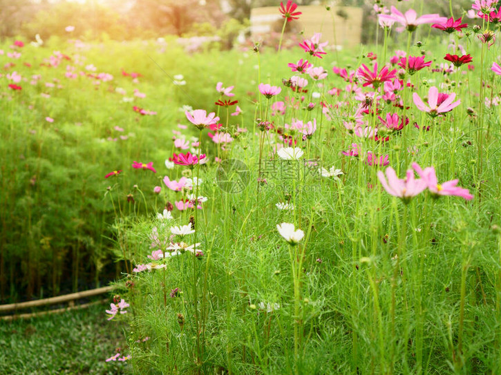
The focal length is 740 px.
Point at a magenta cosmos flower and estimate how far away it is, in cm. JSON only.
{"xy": [410, 18], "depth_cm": 95.0}
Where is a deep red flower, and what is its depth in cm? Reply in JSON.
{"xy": [450, 25], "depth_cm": 110.8}
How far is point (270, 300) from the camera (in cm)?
103.2
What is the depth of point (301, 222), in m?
1.233
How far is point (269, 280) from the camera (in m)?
1.081
